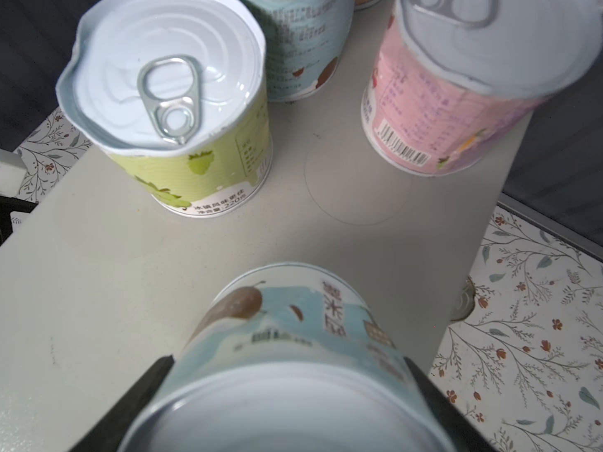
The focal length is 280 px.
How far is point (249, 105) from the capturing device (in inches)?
3.69

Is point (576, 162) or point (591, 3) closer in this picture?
point (591, 3)

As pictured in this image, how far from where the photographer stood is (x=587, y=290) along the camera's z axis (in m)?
0.504

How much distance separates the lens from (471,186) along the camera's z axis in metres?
0.154

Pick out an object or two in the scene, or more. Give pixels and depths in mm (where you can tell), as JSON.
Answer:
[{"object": "pink can", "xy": [461, 81], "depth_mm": 99}, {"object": "green can", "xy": [178, 102], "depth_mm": 91}, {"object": "blue can", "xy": [282, 326]}]

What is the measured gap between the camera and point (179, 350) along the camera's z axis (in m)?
0.127

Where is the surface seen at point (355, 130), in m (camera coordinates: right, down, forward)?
(0.030, -0.052, 0.161)

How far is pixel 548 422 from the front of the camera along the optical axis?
0.448 metres

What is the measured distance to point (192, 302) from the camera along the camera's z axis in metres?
0.132

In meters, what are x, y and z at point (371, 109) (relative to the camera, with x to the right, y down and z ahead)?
(0.036, -0.058, 0.147)

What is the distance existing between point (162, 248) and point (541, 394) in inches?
23.11

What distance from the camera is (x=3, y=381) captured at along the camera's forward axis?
0.119 meters

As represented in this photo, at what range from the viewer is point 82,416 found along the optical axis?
0.118m

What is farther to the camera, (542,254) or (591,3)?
(542,254)

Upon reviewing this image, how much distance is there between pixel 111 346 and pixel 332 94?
0.171 m

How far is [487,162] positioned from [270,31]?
13.2 centimetres

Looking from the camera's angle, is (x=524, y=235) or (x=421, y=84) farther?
(x=524, y=235)

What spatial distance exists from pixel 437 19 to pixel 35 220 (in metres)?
0.208
